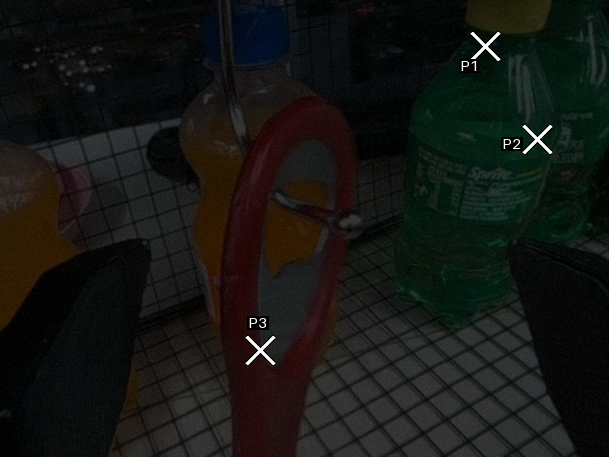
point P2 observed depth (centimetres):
22
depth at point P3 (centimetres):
8
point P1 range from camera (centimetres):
21
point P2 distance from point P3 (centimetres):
18
